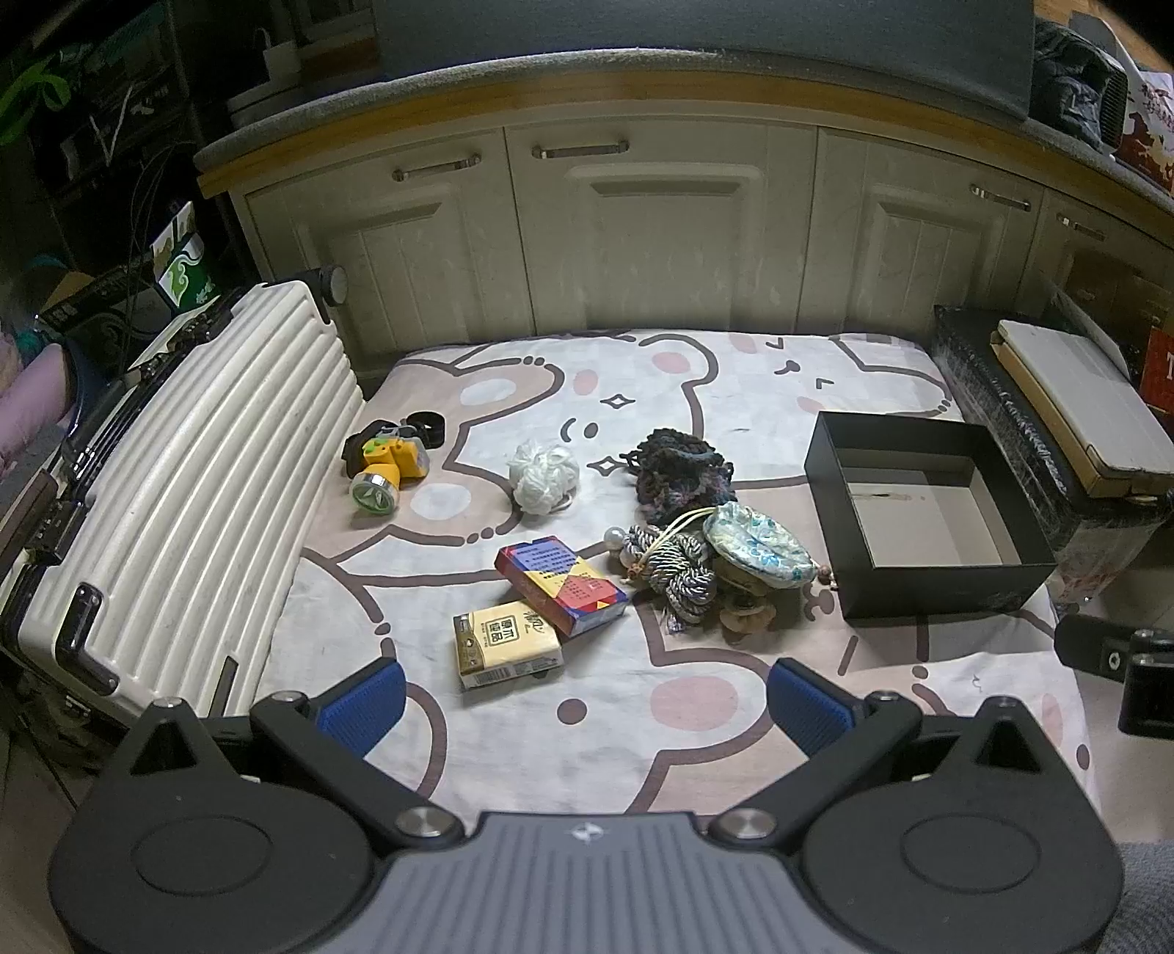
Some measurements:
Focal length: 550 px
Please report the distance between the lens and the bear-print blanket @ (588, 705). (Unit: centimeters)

37.8

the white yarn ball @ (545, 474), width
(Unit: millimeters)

64

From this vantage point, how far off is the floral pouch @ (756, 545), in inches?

15.7

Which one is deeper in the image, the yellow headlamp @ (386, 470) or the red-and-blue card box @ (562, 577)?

yellow headlamp

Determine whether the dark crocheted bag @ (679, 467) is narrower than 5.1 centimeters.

no

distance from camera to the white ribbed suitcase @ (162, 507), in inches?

12.5

